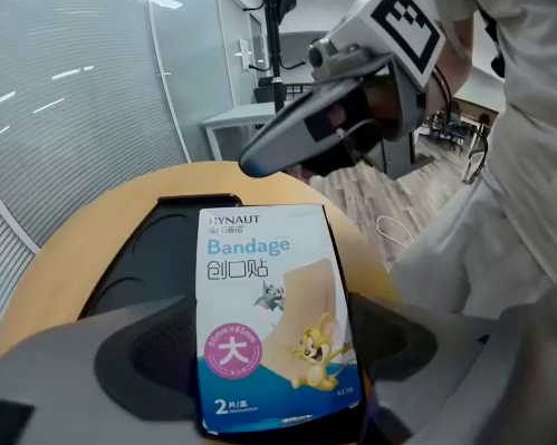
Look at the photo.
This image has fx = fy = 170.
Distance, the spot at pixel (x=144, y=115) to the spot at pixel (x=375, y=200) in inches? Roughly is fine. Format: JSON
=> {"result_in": 79}
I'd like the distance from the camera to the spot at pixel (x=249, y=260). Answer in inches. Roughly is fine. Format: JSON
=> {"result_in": 4}
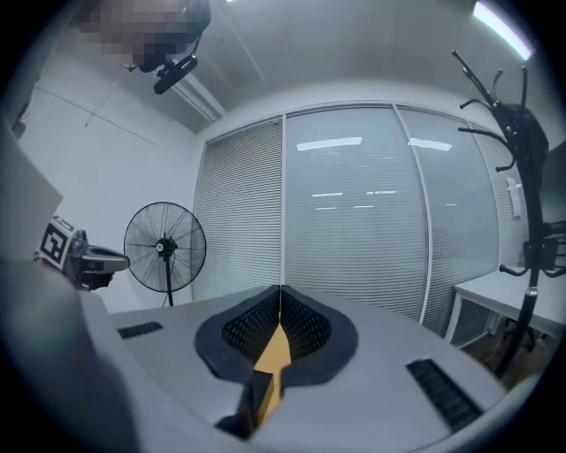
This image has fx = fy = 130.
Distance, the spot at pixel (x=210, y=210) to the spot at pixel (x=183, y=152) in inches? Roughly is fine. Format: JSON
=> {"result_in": 38}
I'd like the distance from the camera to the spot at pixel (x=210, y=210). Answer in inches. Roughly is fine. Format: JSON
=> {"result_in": 51}
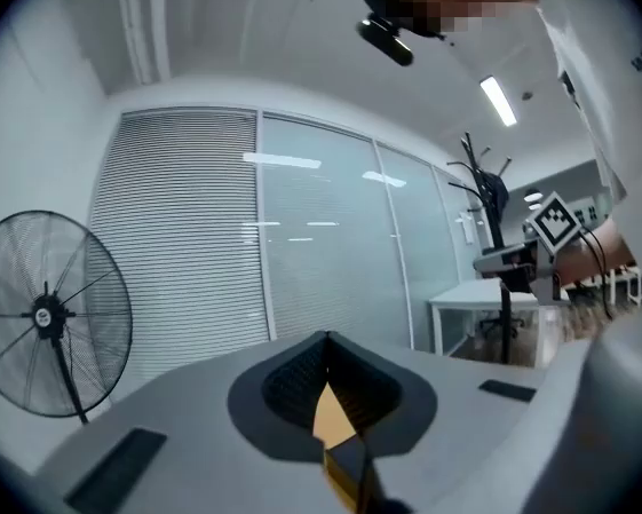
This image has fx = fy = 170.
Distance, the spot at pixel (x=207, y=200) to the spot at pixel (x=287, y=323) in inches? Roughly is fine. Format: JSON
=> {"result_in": 33}
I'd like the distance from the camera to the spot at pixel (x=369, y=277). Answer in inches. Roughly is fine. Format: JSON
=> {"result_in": 48}
